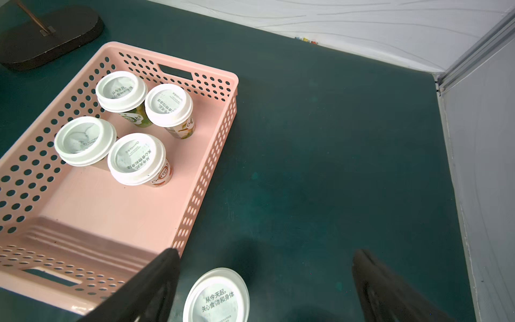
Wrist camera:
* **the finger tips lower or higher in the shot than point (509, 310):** higher
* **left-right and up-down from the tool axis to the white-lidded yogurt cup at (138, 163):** left: 17.9 cm and down: 3.5 cm
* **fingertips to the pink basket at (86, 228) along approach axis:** 14.4 cm
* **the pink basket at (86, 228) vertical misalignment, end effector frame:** down: 13.4 cm
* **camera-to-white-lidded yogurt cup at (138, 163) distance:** 25.9 cm
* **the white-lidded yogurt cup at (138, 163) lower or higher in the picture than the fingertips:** higher
